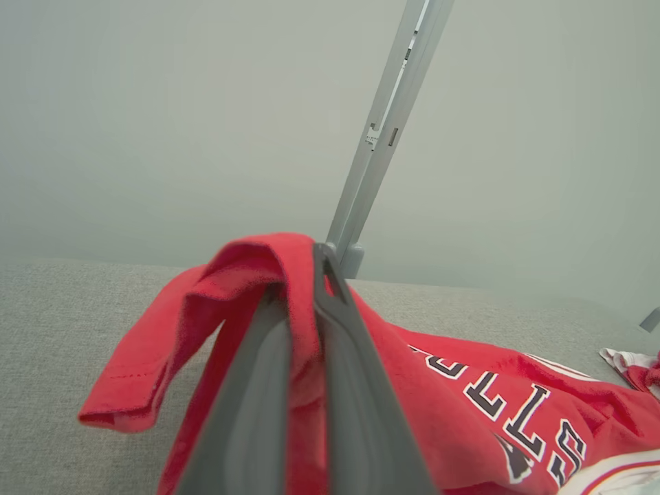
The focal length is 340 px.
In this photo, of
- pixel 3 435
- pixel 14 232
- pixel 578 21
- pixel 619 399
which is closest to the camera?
pixel 3 435

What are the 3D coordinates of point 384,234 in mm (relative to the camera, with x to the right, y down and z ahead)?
(120, -29, 763)

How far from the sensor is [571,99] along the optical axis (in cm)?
67.2

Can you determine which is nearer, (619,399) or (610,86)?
(619,399)

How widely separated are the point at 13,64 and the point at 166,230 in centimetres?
32.7

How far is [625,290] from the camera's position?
1.016 metres

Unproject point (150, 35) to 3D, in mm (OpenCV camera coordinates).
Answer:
(-251, -299, 432)

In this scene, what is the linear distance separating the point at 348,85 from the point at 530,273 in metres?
0.690

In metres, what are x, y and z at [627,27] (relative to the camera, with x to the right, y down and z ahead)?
(0.540, -0.400, 0.616)

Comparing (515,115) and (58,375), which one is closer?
(58,375)

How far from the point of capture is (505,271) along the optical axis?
89.5 cm

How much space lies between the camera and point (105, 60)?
1.414ft

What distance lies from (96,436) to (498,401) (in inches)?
10.26

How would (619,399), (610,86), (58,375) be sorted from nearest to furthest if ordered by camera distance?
(58,375), (619,399), (610,86)

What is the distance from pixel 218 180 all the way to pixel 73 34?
287mm

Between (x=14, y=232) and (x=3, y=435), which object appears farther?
(x=14, y=232)

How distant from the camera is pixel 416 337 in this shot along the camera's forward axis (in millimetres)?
316

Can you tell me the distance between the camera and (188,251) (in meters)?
0.637

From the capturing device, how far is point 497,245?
0.841 metres

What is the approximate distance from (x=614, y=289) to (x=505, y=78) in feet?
2.441

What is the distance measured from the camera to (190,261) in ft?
2.128

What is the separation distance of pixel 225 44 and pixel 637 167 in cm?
90.8

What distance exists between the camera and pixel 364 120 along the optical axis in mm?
597
